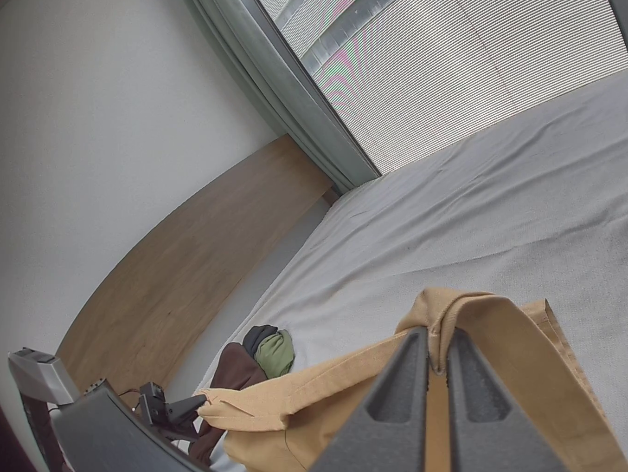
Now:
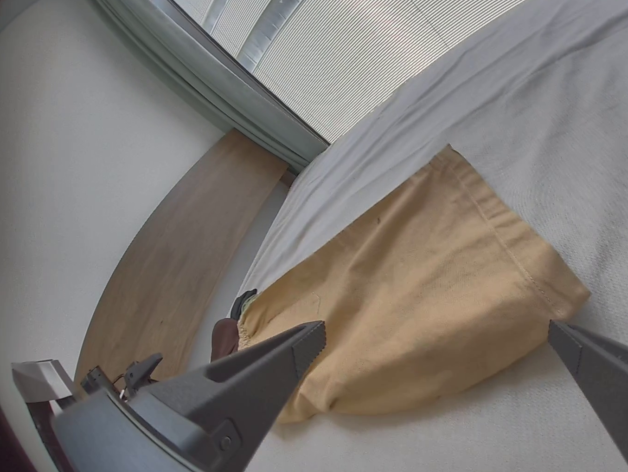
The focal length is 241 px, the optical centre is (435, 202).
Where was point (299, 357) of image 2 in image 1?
on the gripper
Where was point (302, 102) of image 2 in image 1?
[361, 125]
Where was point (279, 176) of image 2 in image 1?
[322, 192]
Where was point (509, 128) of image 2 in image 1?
[614, 280]
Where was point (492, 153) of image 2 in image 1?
[591, 309]
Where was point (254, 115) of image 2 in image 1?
[310, 128]
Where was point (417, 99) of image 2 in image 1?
[489, 168]
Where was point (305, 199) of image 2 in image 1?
[346, 236]
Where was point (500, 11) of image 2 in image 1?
[581, 77]
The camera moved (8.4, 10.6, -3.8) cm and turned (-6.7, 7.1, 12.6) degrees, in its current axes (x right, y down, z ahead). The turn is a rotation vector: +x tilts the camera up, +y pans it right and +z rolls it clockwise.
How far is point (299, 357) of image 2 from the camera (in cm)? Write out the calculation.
Match in image 1: it moves with the camera, so can't triangulate
Depth ≈ 6.9 cm
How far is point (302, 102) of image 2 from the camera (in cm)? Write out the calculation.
Match in image 1: (361, 125)
Lens distortion: too large to triangulate
Depth ≈ 111.8 cm
